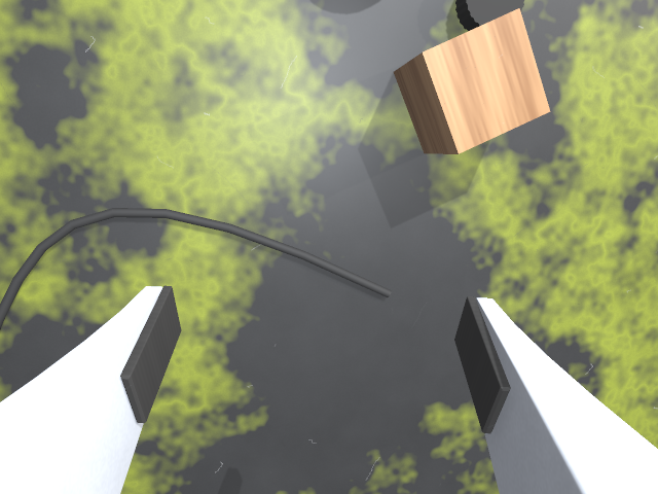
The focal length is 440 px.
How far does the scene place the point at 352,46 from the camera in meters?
0.242

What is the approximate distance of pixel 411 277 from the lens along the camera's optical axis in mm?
274

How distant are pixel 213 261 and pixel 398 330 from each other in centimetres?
12.2

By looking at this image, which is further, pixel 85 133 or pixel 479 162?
pixel 479 162

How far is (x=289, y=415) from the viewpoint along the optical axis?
28.3 cm

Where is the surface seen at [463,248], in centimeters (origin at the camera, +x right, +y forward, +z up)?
(8.3, 27.4, -0.1)

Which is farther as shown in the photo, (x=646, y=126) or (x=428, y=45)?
(x=646, y=126)

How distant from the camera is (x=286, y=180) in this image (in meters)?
0.252

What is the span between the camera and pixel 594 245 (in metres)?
0.285

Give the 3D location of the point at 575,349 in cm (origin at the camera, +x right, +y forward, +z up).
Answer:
(16.7, 29.9, -6.9)

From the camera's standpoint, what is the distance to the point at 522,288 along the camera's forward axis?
0.935ft

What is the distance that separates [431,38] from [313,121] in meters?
0.080

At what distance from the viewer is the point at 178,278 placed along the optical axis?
0.256 m

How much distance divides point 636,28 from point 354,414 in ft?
0.951

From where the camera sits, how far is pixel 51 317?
0.251 m

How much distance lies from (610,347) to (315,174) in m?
0.234

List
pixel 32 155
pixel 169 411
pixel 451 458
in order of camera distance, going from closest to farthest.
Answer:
pixel 32 155 < pixel 169 411 < pixel 451 458
